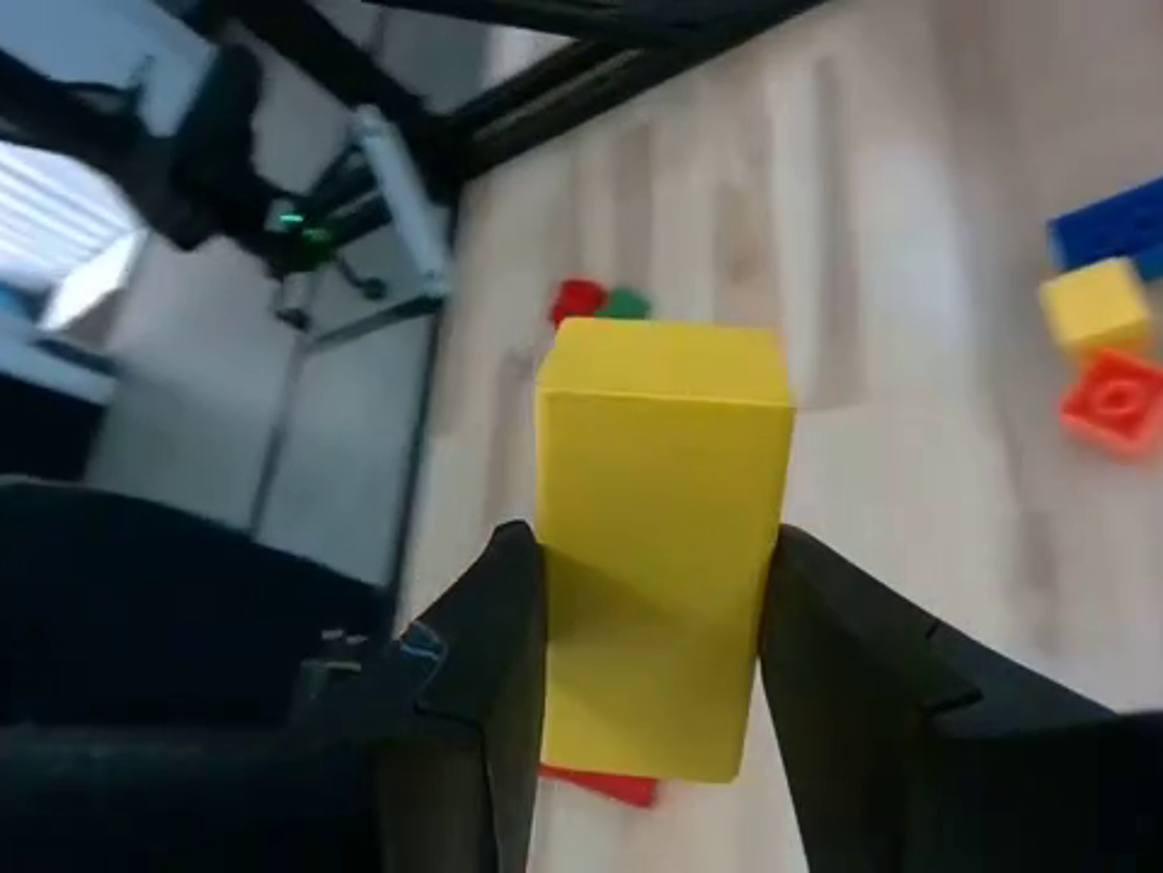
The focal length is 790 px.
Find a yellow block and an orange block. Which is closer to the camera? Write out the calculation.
Yellow block: at (660, 396), depth: about 8.8 cm
Orange block: at (1123, 401), depth: about 30.1 cm
Depths: 8.8 < 30.1
Closer: yellow block
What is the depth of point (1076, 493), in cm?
31.3
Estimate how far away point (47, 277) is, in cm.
290.8
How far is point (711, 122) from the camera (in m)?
0.524
